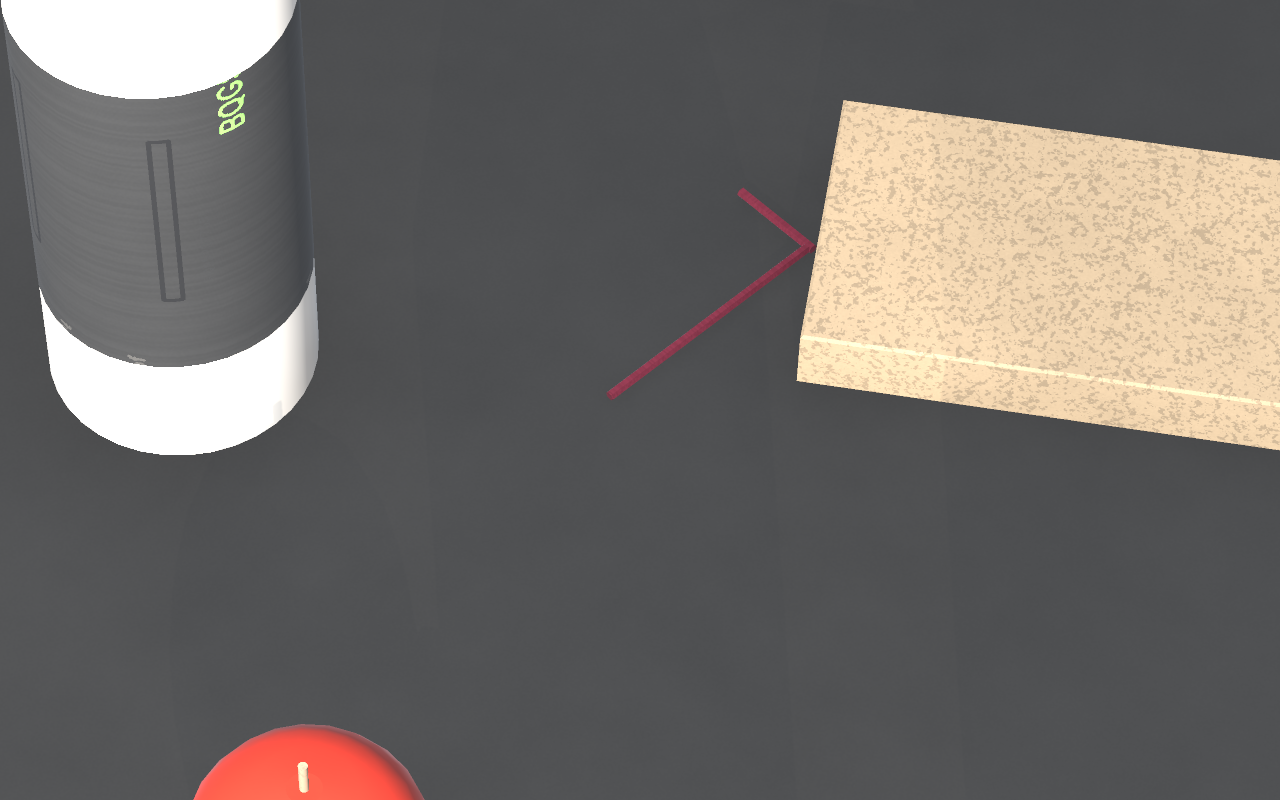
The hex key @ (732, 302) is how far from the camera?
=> 1.28 m.
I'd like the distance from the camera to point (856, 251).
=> 1.27 m.
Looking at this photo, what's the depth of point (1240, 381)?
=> 1.24 m.
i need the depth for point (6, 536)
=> 1.23 m.
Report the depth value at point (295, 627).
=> 1.21 m.
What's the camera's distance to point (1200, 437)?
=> 1.26 m.
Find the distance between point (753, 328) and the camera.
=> 1.28 m.
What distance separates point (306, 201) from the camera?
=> 1.21 m.
